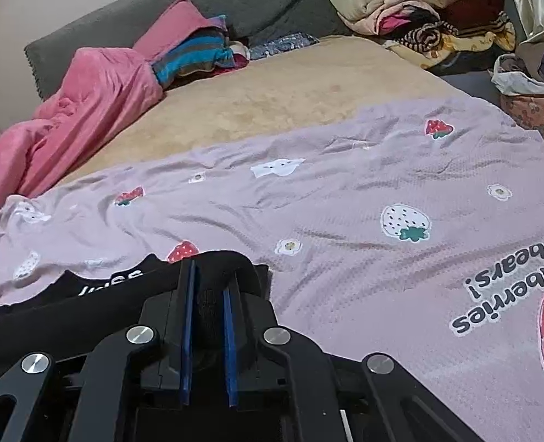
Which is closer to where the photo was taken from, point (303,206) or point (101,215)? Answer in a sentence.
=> It looks like point (303,206) is nearer.
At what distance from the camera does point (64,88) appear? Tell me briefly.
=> Looks like 1214 millimetres.
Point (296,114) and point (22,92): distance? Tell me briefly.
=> Best guess: 2440 millimetres.
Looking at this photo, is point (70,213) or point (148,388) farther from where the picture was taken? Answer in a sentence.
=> Point (70,213) is the more distant one.
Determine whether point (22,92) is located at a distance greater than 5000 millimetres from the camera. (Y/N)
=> N
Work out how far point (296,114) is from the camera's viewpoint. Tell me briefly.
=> 817 millimetres or so.
